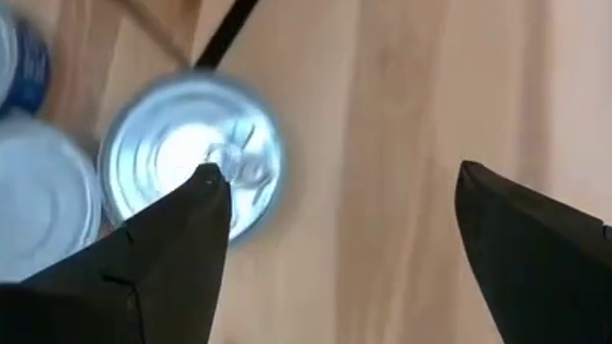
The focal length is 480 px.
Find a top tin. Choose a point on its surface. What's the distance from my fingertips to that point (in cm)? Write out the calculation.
Where the fingertips would meet: at (342, 190), depth: about 11.0 cm
Top tin: at (198, 121), depth: about 22.6 cm
Ahead = object depth - fingertip depth = 22.6 - 11.0 = 11.6 cm
Right of the fingertips: about -5.6 cm
Down from the fingertips: about -1.2 cm
Straight-line distance = sqrt(ahead^2 + right^2 + down^2) = sqrt(11.6^2 + (-5.6)^2 + (-1.2)^2) = 12.9 cm
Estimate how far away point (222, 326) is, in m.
0.23
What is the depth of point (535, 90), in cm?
25.2
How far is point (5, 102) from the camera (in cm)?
22.8
